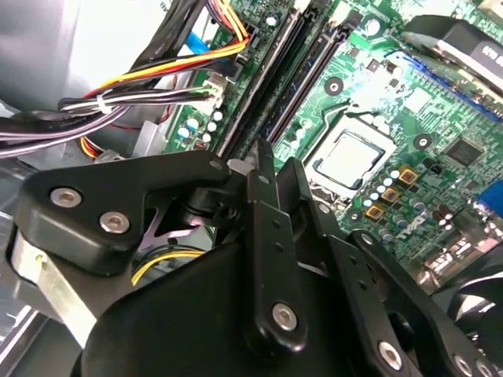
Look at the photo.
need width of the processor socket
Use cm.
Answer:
5.4
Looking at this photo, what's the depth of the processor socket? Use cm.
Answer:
21.6
